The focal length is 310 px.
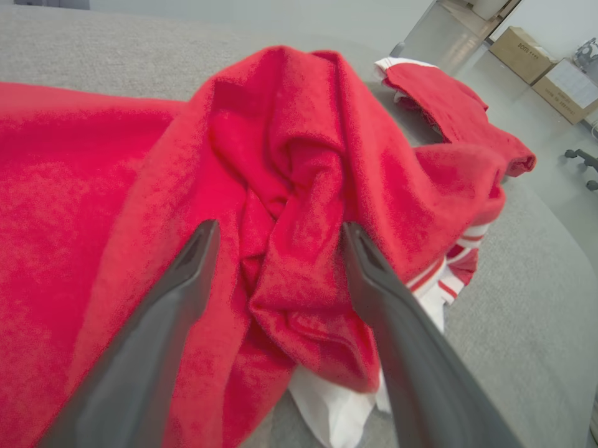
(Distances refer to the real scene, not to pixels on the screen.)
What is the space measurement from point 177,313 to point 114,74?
168 mm

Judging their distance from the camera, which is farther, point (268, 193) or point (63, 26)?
point (63, 26)

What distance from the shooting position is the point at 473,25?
3.430 m

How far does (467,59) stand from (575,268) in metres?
2.763

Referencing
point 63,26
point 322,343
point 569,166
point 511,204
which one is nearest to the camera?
point 322,343

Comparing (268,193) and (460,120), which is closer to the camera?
(268,193)

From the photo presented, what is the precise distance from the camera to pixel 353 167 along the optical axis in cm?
10.5

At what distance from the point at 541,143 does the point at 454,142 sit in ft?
7.587

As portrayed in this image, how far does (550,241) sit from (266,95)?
1.201 feet

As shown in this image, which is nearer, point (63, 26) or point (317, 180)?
point (317, 180)

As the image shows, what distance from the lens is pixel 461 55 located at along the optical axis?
8.129 feet

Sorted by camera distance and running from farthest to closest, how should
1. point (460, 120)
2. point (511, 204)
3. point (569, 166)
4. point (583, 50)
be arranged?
point (583, 50) → point (569, 166) → point (511, 204) → point (460, 120)

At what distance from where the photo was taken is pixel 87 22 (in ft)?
0.632

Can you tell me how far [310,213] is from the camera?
3.99 inches

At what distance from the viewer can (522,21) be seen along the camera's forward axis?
2.972 metres

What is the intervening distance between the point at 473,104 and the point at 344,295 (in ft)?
1.001

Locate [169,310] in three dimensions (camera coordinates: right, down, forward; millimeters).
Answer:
(-30, 20, 69)

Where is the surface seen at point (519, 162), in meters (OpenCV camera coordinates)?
(0.221, -0.062, 0.318)

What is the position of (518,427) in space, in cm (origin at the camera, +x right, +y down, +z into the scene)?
(12.3, 11.5, 17.8)

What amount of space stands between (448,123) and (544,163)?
2056mm

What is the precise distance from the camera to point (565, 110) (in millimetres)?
2762

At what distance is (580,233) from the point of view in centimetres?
152.6

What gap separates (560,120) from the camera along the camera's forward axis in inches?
104.06
